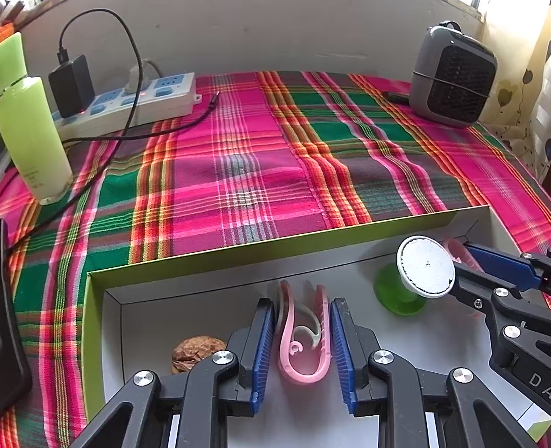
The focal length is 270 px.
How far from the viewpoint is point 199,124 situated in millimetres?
241

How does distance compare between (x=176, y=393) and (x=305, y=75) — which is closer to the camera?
(x=176, y=393)

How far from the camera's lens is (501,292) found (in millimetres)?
83

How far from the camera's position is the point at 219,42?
355 mm

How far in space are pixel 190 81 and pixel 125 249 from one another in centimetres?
20.6

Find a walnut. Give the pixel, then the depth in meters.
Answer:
(194, 354), 0.093 meters

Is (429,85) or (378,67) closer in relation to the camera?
(429,85)

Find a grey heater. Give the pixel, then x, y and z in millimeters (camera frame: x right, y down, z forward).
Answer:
(452, 76), at (206, -184, 230)

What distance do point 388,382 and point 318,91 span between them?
32.6 cm

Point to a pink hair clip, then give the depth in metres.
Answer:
(301, 343), 0.104 metres

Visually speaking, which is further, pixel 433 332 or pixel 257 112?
pixel 257 112

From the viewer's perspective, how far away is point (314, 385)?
105 millimetres

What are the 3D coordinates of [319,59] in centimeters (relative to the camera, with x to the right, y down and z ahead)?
(7.3, -30.1, 41.1)

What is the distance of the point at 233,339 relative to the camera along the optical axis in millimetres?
89

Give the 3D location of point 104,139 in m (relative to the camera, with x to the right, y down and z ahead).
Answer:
(-0.166, -0.082, 0.207)

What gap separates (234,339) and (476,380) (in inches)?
3.24

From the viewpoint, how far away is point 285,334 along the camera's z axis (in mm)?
102

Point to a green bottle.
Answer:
(29, 119)

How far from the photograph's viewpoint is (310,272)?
140 mm

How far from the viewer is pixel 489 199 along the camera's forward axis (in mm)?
194

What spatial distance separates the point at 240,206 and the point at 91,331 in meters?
0.12
